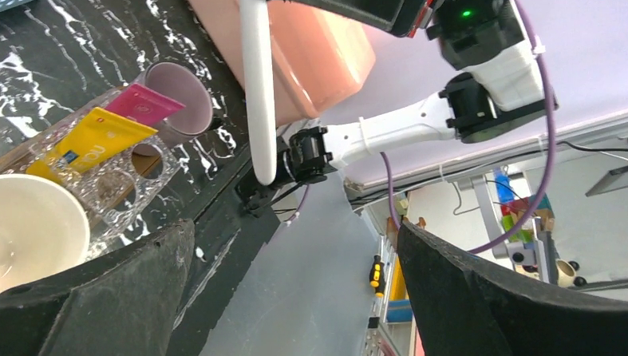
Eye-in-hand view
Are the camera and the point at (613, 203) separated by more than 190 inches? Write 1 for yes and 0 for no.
0
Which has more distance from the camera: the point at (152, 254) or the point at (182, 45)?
the point at (182, 45)
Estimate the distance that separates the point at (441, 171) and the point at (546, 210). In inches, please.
about 114.3 inches
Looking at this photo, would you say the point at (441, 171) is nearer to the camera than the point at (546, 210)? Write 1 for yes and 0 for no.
1
